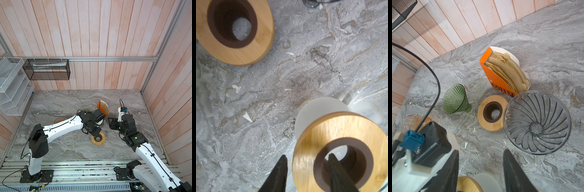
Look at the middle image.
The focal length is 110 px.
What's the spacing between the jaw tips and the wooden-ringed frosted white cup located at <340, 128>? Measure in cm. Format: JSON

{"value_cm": 4.0}

